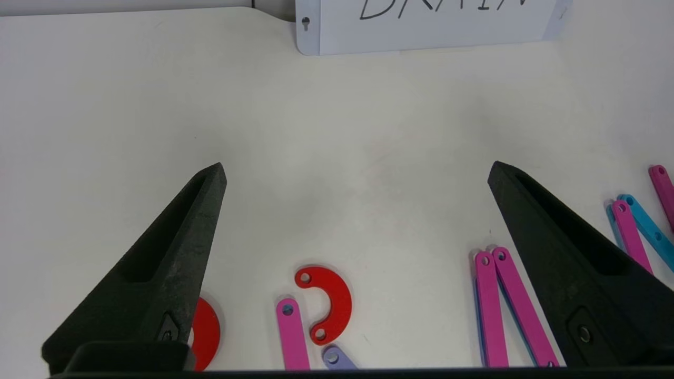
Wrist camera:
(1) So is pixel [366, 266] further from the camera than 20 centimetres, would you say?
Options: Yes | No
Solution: Yes
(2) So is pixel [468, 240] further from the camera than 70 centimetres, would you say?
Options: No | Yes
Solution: No
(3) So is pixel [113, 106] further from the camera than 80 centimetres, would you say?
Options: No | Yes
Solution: No
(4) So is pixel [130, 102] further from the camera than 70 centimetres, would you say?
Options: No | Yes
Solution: No
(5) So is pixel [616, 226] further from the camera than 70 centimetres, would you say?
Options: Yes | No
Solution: No
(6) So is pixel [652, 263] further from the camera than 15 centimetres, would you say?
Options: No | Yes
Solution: Yes
